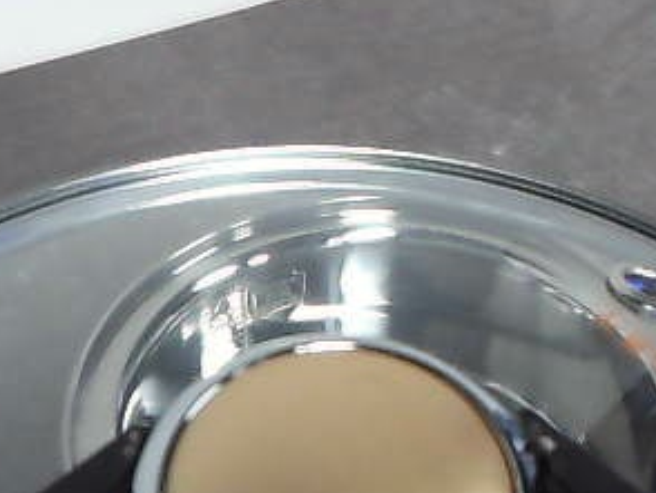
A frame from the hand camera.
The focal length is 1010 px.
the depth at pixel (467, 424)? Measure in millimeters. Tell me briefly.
The depth of pixel (467, 424) is 107 mm.
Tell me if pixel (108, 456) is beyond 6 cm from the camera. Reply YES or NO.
YES
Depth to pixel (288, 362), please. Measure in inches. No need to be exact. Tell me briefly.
The z-distance from the camera to pixel (288, 362) is 4 in.
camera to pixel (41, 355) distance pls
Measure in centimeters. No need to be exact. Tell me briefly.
The z-distance from the camera to pixel (41, 355) is 18 cm.
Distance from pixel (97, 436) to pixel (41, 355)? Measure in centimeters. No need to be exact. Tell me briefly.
The actual distance between pixel (41, 355) and pixel (97, 436) is close to 2 cm.
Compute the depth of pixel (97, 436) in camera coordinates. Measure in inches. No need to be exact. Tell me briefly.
Pixel (97, 436) is at a depth of 7 in.
